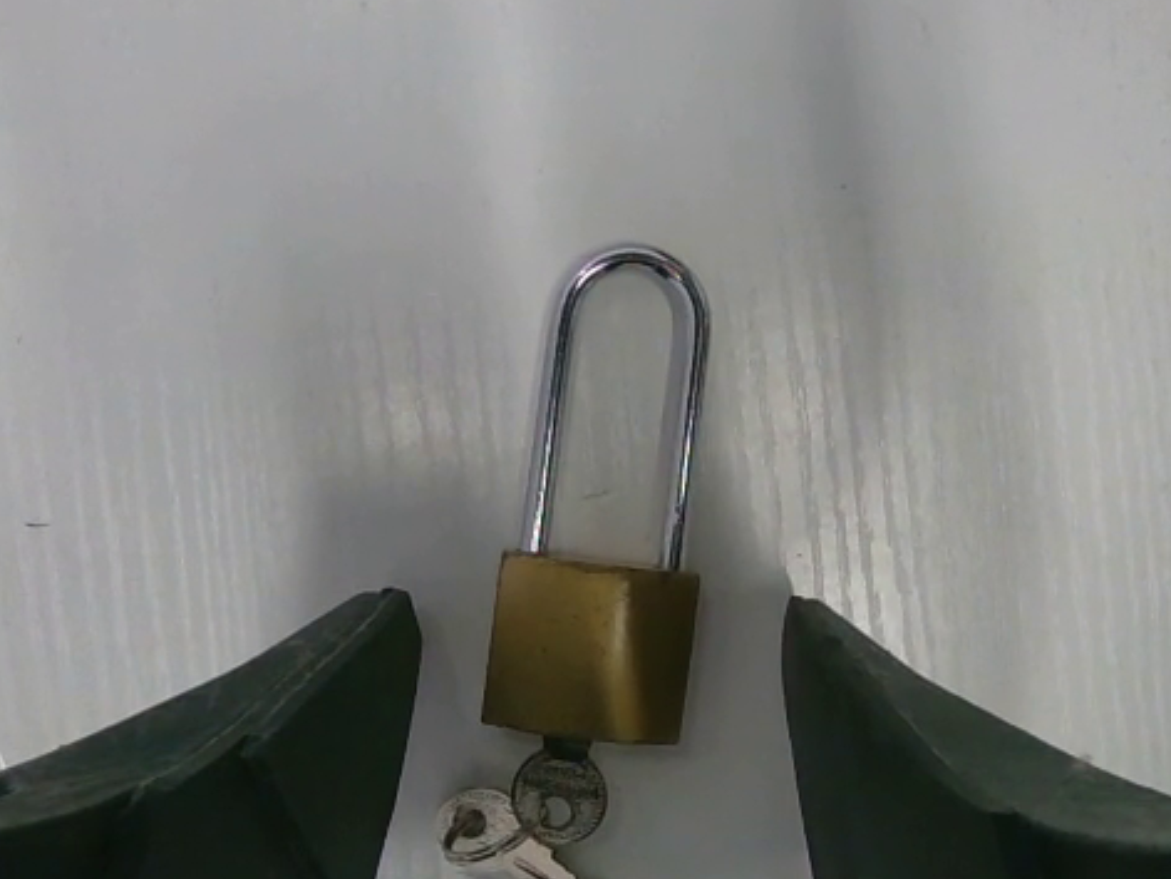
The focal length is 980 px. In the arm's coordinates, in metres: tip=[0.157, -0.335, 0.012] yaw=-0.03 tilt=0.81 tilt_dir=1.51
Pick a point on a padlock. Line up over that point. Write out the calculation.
Padlock: pixel (591, 646)
Where the gripper would land: (596, 611)
Offset right in the image ~ 0.000 m
Offset up in the image ~ -0.004 m
Image right, in the arm's axes = (cos(yaw), sin(yaw)) = (cos(-0.03), sin(-0.03)) = (1.000, -0.030)
Image up, in the arm's axes = (-sin(yaw), cos(yaw)) = (0.030, 1.000)
Move = offset right * image right + offset up * image up = 0.000 * (1.000, -0.030) + (-0.004) * (0.030, 1.000) = (0.000, -0.004) m
Goal = tip + move = (0.157, -0.335) + (0.000, -0.004) = (0.157, -0.339) m
Length of the move = sqrt(0.000**2 + (-0.004)**2) = 0.004 m
Lined up before the move (within 0.02 m)? 0.004 < 0.02, so yes
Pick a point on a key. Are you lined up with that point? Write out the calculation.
Key: pixel (485, 838)
Where the gripper would land: (596, 611)
Offset right in the image ~ -0.017 m
Offset up in the image ~ -0.037 m
Image right, in the arm's axes = (cos(yaw), sin(yaw)) = (cos(-0.03), sin(-0.03)) = (1.000, -0.030)
Image up, in the arm's axes = (-sin(yaw), cos(yaw)) = (0.030, 1.000)
Move = offset right * image right + offset up * image up = -0.017 * (1.000, -0.030) + (-0.037) * (0.030, 1.000) = (-0.018, -0.036) m
Goal = tip + move = (0.157, -0.335) + (-0.018, -0.036) = (0.139, -0.371) m
Length of the move = sqrt((-0.018)**2 + (-0.036)**2) = 0.040 m
Lined up (within 0.02 m)? 0.040 >= 0.02, so no
